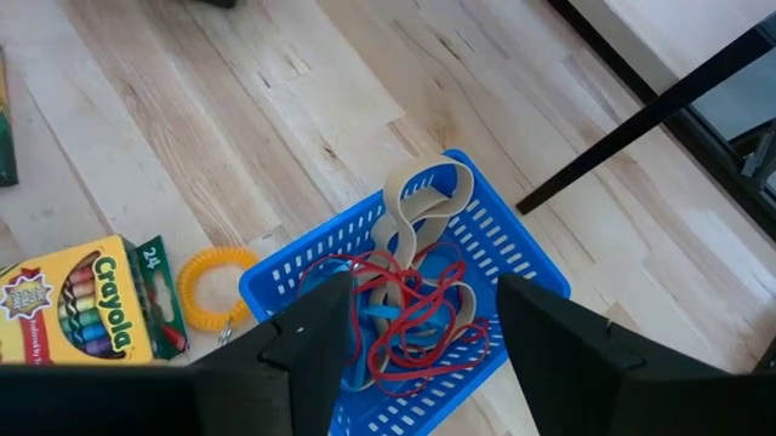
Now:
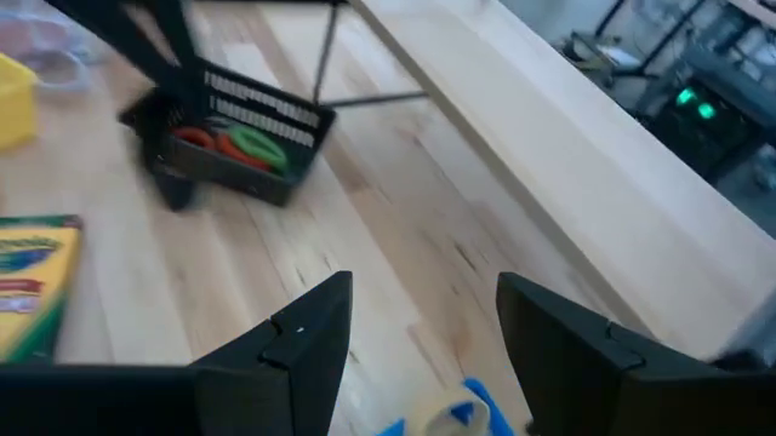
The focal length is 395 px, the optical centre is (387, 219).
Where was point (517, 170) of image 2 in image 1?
out of view
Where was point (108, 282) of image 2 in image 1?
[48, 100]
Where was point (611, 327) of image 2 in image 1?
on the gripper
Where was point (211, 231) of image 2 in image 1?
[153, 39]
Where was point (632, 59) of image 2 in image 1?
out of view
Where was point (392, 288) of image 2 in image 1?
[368, 86]
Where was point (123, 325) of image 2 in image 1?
[78, 141]
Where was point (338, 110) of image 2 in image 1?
out of view
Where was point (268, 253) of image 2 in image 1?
[224, 59]
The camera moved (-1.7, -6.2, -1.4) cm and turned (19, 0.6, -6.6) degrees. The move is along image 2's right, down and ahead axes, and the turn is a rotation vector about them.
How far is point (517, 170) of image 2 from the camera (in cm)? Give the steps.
In image 1: out of view, so can't triangulate
Estimated depth ≈ 26.5 cm
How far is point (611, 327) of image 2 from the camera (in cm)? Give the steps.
In image 1: it moves with the camera, so can't triangulate
Estimated depth ≈ 7.1 cm
